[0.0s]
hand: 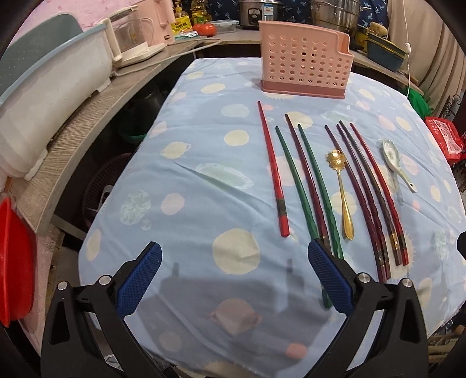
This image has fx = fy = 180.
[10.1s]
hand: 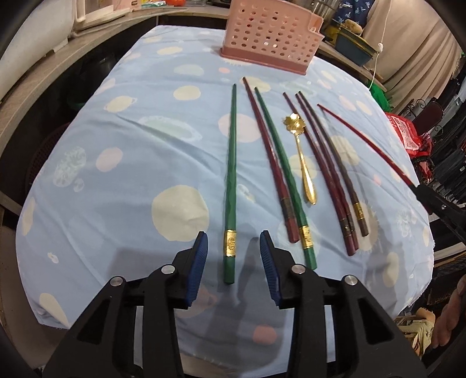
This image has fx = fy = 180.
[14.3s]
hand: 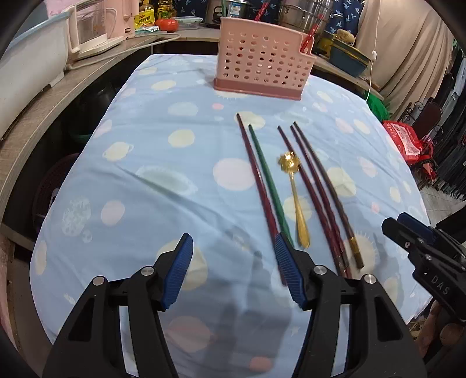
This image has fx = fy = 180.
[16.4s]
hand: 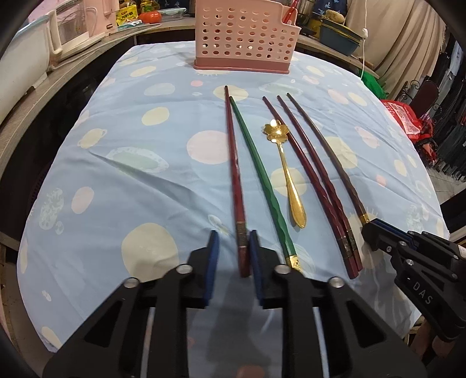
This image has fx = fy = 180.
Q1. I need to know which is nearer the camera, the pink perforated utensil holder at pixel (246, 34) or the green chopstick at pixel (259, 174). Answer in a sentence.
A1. Of the pink perforated utensil holder at pixel (246, 34) and the green chopstick at pixel (259, 174), the camera is closer to the green chopstick.

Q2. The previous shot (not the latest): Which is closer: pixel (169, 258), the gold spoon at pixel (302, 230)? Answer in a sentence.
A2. When pixel (169, 258) and the gold spoon at pixel (302, 230) are compared by distance to the camera, the closer is pixel (169, 258).

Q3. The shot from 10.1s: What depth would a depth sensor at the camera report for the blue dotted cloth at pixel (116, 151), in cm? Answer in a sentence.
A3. The z-distance from the camera to the blue dotted cloth at pixel (116, 151) is 14.5 centimetres.

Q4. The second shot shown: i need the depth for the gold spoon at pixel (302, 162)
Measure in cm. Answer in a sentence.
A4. Judging by eye, the gold spoon at pixel (302, 162) is 18.1 centimetres from the camera.

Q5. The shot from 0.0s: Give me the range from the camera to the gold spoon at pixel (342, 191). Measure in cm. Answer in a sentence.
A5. The gold spoon at pixel (342, 191) is at a depth of 18.6 centimetres.

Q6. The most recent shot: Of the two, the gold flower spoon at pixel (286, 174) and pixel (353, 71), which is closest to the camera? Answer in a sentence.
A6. The nearer to the camera, of the gold flower spoon at pixel (286, 174) and pixel (353, 71), is the gold flower spoon at pixel (286, 174).

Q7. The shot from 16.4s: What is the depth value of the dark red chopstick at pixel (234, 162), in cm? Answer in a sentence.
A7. From where the picture was taken, the dark red chopstick at pixel (234, 162) is about 16.0 centimetres away.

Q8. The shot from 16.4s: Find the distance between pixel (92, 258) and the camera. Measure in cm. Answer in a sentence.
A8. The camera is separated from pixel (92, 258) by 10.3 centimetres.

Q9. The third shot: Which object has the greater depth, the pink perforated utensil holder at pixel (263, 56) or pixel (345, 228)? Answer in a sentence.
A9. Checking the pink perforated utensil holder at pixel (263, 56) against pixel (345, 228), the farther from the camera turns out to be the pink perforated utensil holder at pixel (263, 56).

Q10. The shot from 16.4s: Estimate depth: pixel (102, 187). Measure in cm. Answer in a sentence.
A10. Relative to the camera, pixel (102, 187) sits at a depth of 13.5 centimetres.

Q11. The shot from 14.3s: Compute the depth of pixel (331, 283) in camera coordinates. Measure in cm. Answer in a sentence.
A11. The depth of pixel (331, 283) is 6.3 centimetres.

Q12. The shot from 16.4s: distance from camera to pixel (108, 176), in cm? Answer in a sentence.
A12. The distance from the camera to pixel (108, 176) comes out to 14.1 centimetres.

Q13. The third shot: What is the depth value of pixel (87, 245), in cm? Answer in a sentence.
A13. The camera is separated from pixel (87, 245) by 12.9 centimetres.

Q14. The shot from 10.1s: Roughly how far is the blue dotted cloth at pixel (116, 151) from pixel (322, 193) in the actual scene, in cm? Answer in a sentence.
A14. In the real scene, the blue dotted cloth at pixel (116, 151) and pixel (322, 193) are separated by 21.0 centimetres, point to point.

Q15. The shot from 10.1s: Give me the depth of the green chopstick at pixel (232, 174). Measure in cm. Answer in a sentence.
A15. The camera depth at the green chopstick at pixel (232, 174) is 15.6 centimetres.

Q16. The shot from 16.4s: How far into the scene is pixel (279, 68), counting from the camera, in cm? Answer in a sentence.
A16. The distance between the lens and pixel (279, 68) is 28.0 centimetres.

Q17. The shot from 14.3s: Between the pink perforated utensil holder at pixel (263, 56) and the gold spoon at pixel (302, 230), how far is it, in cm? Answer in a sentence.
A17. The distance of the gold spoon at pixel (302, 230) from the pink perforated utensil holder at pixel (263, 56) is about 28.1 centimetres.

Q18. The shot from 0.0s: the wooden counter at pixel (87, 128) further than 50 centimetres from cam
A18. No.

